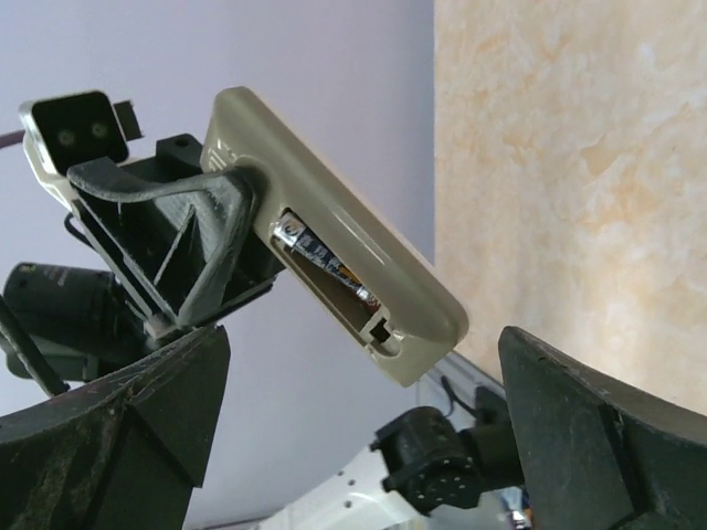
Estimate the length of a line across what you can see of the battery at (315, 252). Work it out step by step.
True size ≈ 4.8 cm
Endpoints: (278, 220), (375, 305)
Size in the image = √((375 - 278)² + (305 - 220)²) = 129 px
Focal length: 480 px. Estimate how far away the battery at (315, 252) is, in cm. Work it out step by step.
Depth = focal length · true size / size in the image = 480 · 4.8 / 129 = 17.9 cm
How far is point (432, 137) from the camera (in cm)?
74.0
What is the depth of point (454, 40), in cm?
59.3
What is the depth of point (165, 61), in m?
0.624
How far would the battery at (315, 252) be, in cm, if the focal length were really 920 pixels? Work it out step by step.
Depth = focal length · true size / size in the image = 920 · 4.8 / 129 = 34.2 cm
